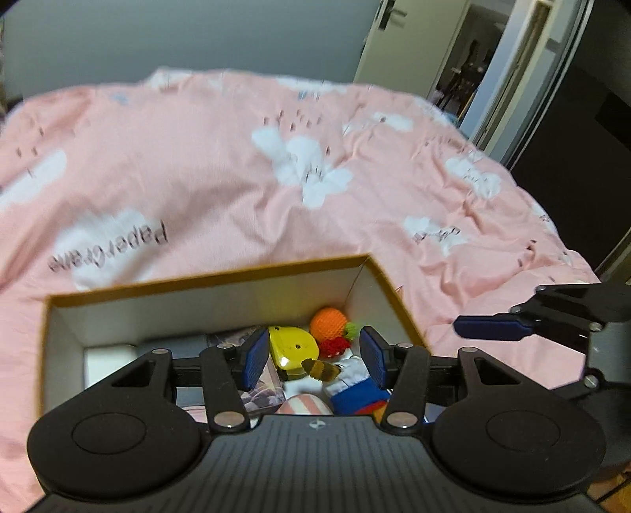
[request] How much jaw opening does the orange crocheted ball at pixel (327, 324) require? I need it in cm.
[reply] 4.1 centimetres
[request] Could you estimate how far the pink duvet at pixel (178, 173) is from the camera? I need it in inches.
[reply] 12.8 inches
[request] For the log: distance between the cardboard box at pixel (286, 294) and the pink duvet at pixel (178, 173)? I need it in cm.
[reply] 20.6 centimetres
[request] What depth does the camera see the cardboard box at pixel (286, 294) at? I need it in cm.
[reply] 27.7 centimetres
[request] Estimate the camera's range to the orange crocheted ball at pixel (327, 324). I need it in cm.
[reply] 30.5 centimetres
